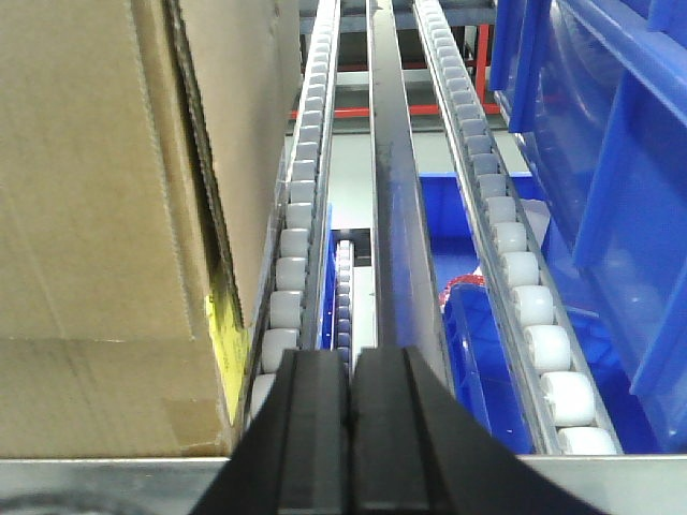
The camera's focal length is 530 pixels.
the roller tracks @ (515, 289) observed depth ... 34.9 cm
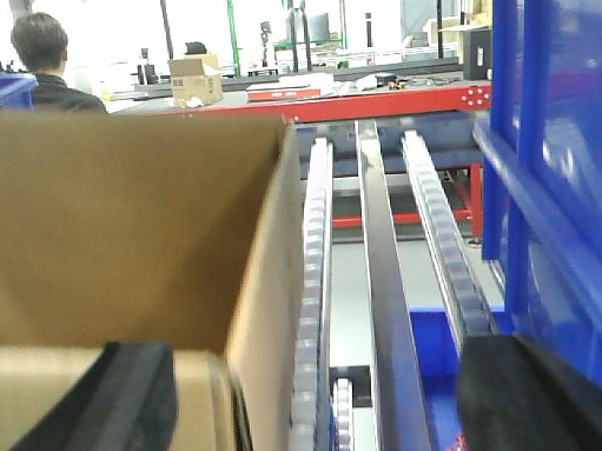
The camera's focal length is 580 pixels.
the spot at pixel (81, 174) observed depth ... 45.9 cm
